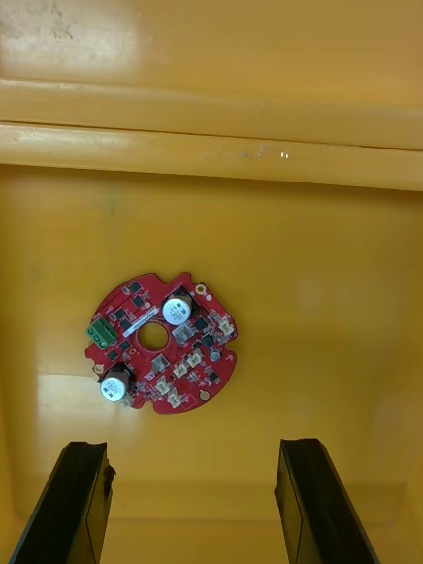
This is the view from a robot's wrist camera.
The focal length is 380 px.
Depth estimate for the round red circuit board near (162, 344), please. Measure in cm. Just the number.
24.1
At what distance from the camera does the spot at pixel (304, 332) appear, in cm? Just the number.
24.9
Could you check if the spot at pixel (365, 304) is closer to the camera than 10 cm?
no
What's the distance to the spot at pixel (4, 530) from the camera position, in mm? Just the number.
278
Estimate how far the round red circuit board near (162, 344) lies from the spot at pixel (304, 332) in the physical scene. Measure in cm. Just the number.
9.1
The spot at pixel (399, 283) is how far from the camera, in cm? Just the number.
24.1
